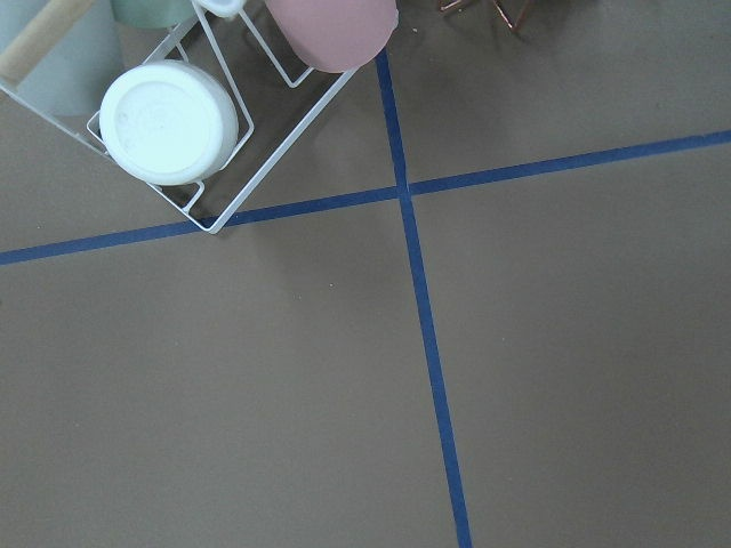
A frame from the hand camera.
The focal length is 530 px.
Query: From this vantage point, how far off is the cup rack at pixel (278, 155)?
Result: 41.8 cm.
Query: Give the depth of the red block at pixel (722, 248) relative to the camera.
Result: I can't find the red block in this picture.
